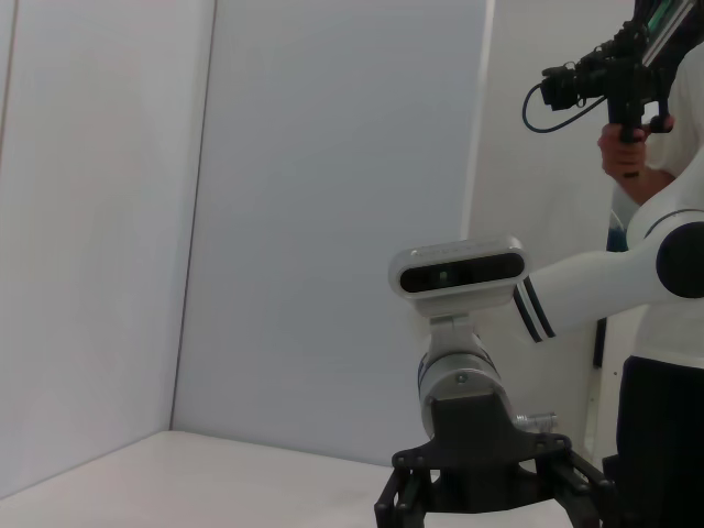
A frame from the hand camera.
For this image, determine the depth of the surface at (160, 356).
(A) 52.4 inches
(B) 26.0 inches
(C) 18.3 inches
(D) 36.9 inches
=> (D) 36.9 inches
Based on this photo, what's the distance between the surface at (350, 146) and the surface at (103, 196)?
(A) 4.9 inches
(B) 13.4 inches
(C) 2.9 inches
(D) 8.1 inches
=> (B) 13.4 inches
At what distance from the camera does the surface at (326, 44) appear?
(A) 167.1 inches
(B) 17.5 inches
(C) 78.7 inches
(D) 37.1 inches
=> (D) 37.1 inches
Now find how far the surface at (307, 446) is from the surface at (160, 356).
(A) 9.5 inches
(B) 30.8 inches
(C) 17.1 inches
(D) 5.3 inches
=> (A) 9.5 inches
